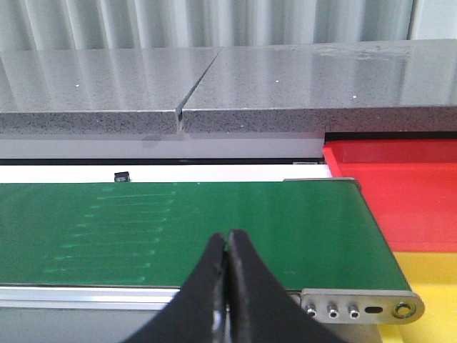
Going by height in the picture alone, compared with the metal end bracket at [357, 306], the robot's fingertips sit higher.
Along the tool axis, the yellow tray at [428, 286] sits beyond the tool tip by 7 in.
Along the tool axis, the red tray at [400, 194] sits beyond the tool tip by 13 in.
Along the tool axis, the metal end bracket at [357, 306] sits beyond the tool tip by 4 in.
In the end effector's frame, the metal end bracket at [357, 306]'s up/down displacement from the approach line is 4 in down.
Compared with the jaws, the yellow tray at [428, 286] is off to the right.
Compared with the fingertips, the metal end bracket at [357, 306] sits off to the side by 3 in right.
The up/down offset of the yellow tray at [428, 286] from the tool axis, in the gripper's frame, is 6 in down.
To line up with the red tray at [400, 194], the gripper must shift right.
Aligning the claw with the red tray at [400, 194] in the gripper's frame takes 9 in right and 5 in down.
